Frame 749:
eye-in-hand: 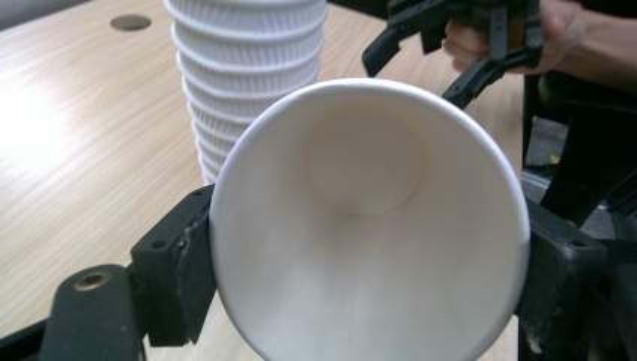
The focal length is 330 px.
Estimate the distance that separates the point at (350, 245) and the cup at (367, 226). 1.4 cm.
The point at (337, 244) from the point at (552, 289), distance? 6.6 cm.
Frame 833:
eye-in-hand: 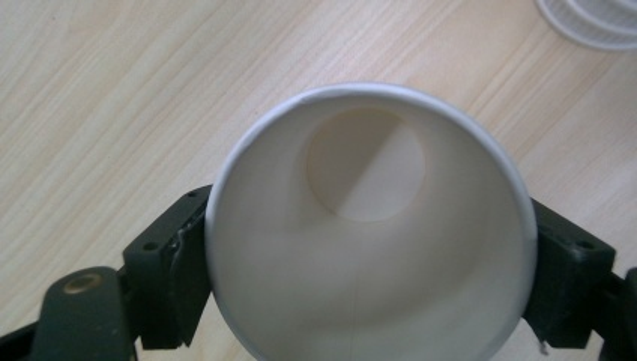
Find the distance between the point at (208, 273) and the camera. 8.2 cm.
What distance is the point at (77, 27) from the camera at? 18.4 cm.
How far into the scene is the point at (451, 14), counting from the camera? 16.5 cm.
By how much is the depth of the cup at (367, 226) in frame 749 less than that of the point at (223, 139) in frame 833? 5.0 cm.
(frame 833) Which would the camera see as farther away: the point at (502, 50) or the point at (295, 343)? The point at (502, 50).
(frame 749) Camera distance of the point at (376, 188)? 12.7 cm.
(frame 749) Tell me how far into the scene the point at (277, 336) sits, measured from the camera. 8.4 cm.
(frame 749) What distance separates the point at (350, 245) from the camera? 11.7 cm.
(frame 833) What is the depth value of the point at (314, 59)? 17.2 cm.
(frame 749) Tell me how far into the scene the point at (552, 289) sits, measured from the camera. 6.3 cm.
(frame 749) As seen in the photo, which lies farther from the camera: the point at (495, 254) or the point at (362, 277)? The point at (362, 277).
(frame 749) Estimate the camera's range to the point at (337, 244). 11.6 cm.
